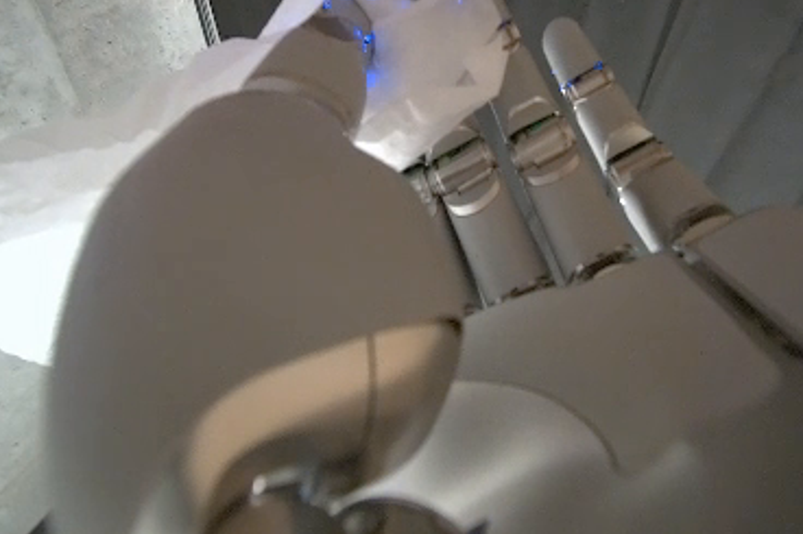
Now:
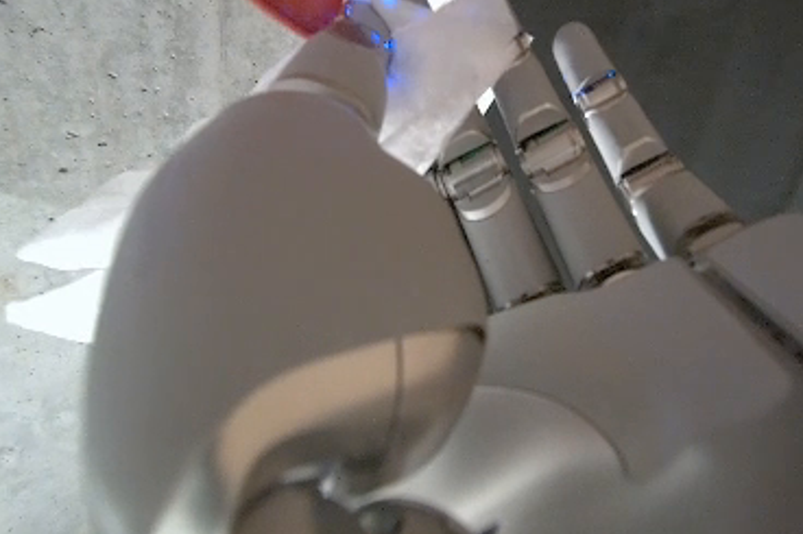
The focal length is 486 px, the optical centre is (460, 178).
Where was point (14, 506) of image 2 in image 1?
out of view
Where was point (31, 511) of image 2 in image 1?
out of view
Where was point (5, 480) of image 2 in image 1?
out of view
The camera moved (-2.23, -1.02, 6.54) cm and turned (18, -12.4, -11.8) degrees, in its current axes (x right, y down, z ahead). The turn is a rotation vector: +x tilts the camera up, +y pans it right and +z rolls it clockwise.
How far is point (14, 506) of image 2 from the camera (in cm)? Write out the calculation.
Same point in image 1: out of view, so can't triangulate
Depth: about 72.0 cm
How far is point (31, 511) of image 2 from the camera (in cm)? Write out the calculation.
Same point in image 1: out of view, so can't triangulate
Depth: about 73.9 cm
